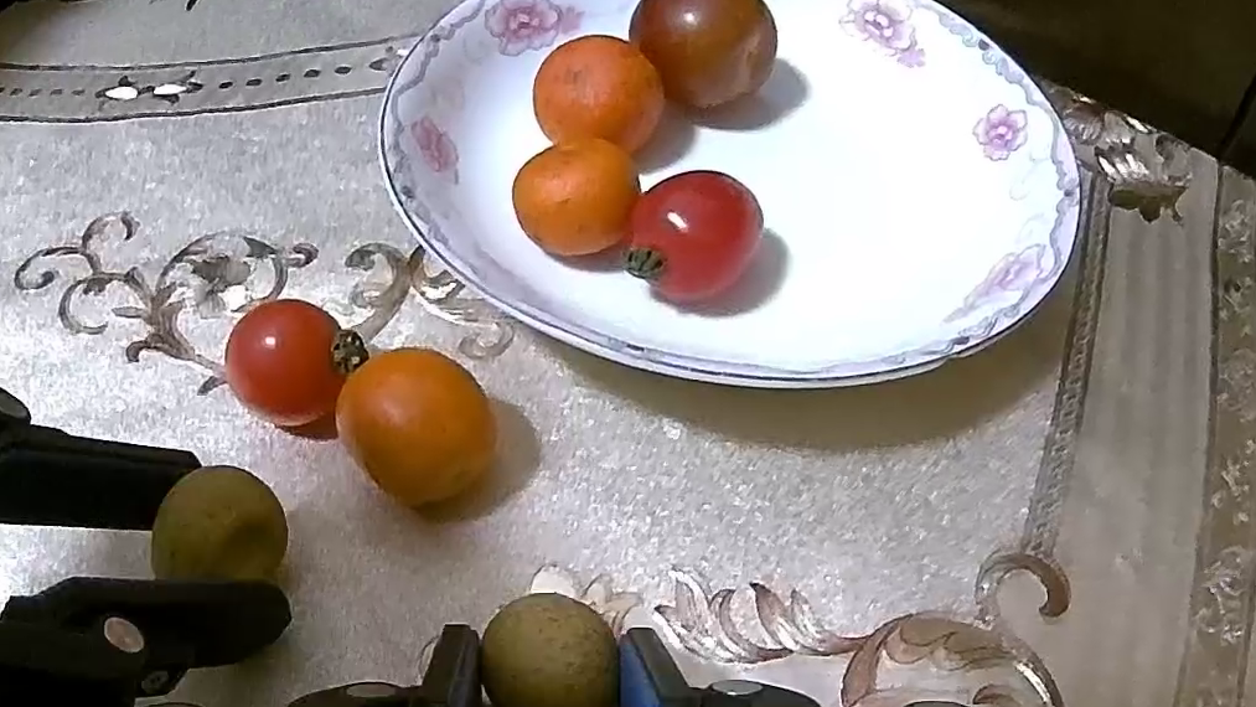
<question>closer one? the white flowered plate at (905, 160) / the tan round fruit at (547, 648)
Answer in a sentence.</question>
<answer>The nearer to the camera, of the white flowered plate at (905, 160) and the tan round fruit at (547, 648), is the tan round fruit.</answer>
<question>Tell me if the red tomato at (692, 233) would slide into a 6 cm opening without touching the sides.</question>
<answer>Yes.</answer>
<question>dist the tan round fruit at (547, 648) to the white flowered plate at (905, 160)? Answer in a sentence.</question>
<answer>The 3D distance between the tan round fruit at (547, 648) and the white flowered plate at (905, 160) comes to 18.1 cm.</answer>
